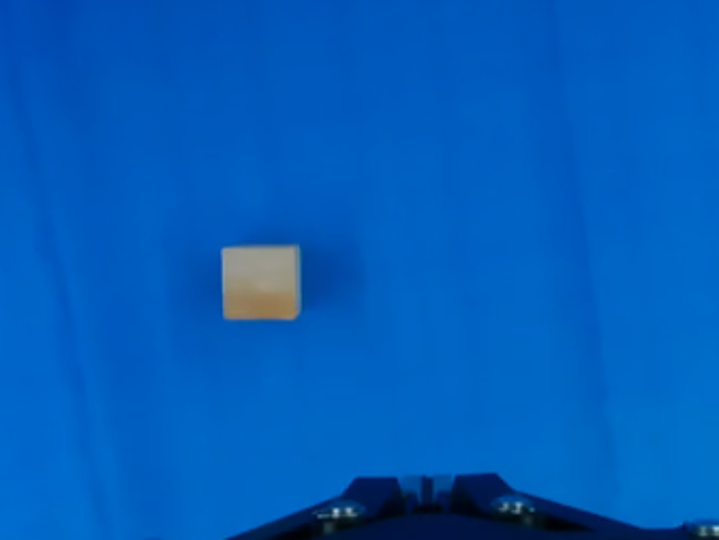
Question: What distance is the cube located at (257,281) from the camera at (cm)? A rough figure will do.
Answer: 42 cm

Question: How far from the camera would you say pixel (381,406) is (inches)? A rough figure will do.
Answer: 18 in

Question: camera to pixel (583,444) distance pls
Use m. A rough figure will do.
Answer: 0.45 m

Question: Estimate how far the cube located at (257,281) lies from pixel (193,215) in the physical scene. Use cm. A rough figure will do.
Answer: 5 cm

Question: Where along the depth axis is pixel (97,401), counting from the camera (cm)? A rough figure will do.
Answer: 45 cm

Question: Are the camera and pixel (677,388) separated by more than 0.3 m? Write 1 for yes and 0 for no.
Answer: 1

